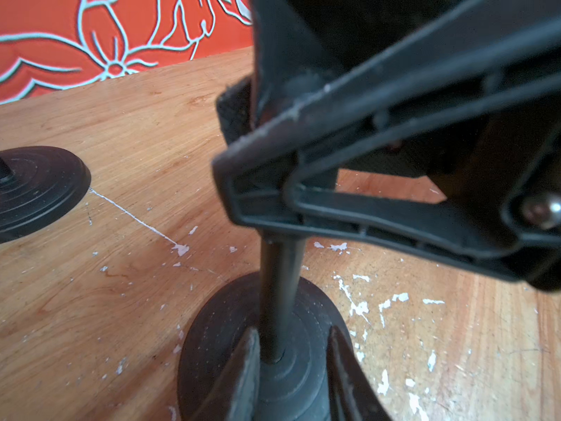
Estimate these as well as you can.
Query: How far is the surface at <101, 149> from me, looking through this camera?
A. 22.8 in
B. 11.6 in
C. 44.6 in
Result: B.
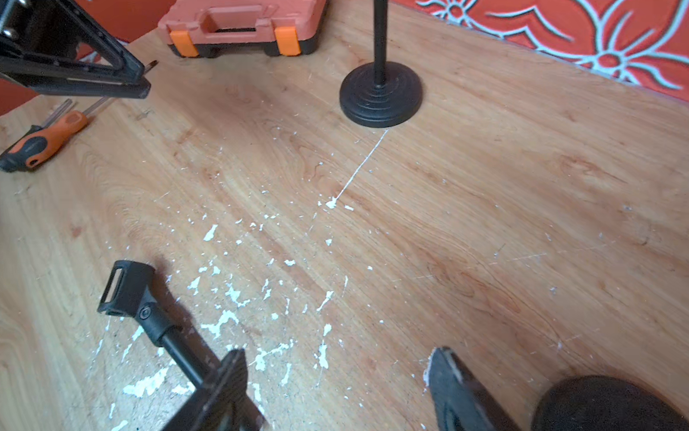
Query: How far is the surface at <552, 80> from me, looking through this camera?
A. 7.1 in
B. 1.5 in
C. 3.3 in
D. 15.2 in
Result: D.
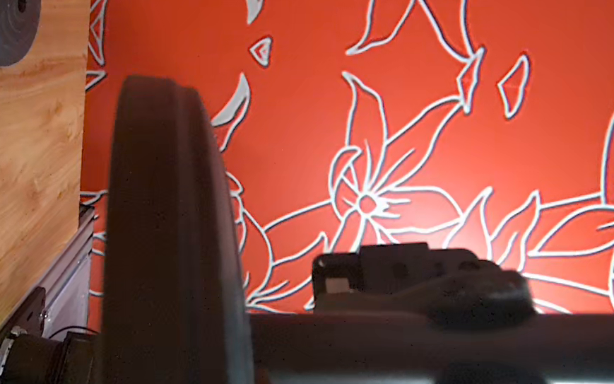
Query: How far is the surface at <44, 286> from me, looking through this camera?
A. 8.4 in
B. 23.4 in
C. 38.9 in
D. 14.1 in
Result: B.
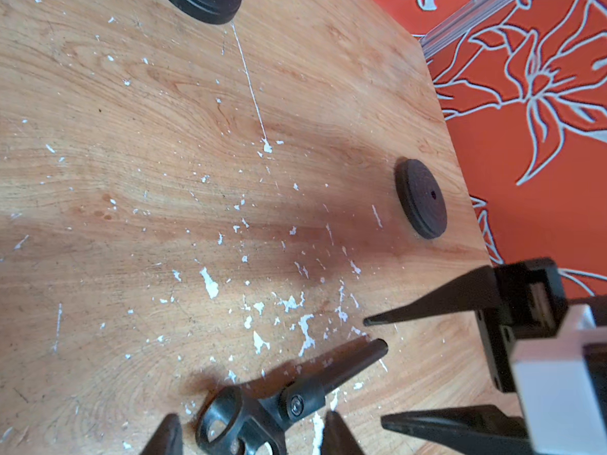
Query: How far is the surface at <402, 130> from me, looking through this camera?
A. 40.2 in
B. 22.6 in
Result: B.
